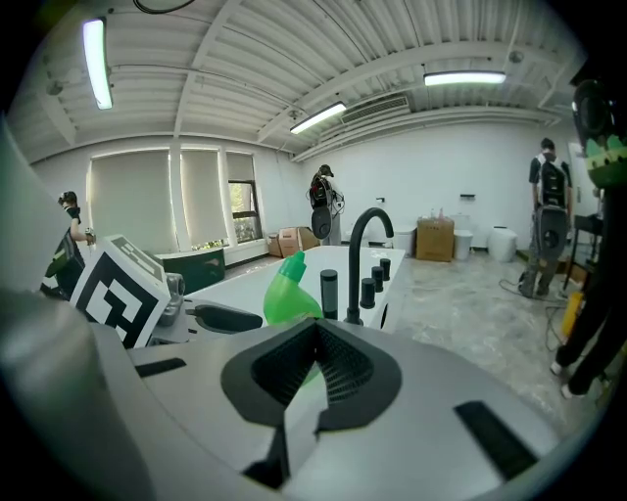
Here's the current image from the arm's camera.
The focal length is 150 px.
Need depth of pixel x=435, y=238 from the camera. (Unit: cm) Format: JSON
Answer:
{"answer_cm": 184.2}
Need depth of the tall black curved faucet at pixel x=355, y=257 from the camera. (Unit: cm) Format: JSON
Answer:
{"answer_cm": 29.9}
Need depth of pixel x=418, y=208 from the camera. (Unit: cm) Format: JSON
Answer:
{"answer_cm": 247.1}
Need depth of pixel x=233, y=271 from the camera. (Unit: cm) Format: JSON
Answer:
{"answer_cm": 253.5}
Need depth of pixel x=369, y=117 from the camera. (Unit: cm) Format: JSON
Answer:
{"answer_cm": 206.8}
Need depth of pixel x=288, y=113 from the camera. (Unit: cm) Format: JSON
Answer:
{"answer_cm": 173.2}
